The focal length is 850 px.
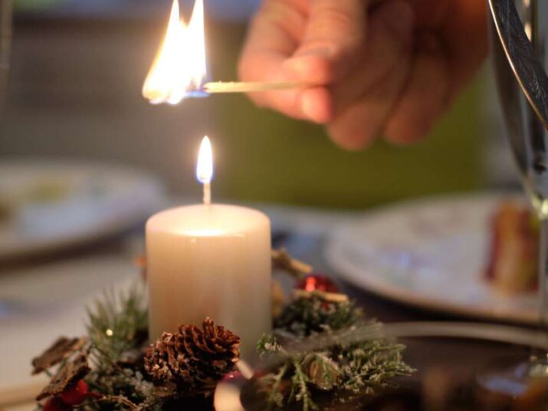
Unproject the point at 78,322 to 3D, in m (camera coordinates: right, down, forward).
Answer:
(-0.14, 0.08, 0.60)

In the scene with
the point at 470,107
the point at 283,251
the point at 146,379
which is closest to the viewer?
the point at 146,379

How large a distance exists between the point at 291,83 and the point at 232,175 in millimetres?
1932

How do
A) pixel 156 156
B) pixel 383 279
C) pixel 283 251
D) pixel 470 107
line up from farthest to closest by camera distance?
pixel 156 156 > pixel 470 107 > pixel 383 279 > pixel 283 251

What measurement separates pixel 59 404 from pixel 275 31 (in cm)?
26

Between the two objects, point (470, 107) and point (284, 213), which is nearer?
point (284, 213)

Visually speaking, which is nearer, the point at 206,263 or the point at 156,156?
the point at 206,263

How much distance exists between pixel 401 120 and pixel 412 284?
229mm

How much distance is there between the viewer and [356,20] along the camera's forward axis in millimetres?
472

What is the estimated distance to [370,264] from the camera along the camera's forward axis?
2.67 feet

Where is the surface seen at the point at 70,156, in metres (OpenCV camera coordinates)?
(-0.77, -0.19, 3.23)

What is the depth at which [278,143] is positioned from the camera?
7.77ft

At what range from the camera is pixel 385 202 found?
2195mm

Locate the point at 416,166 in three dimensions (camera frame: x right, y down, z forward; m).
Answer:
(0.37, -0.10, 2.19)

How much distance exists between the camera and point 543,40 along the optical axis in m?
0.44

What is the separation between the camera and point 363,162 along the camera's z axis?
2.23m

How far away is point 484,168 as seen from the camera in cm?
224

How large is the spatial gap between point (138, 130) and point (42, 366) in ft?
8.92

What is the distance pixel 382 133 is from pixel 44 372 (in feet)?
0.98

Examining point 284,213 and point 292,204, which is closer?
point 284,213

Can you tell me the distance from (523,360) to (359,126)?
0.22 metres

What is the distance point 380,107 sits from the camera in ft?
1.83

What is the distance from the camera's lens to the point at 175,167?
3.08 metres
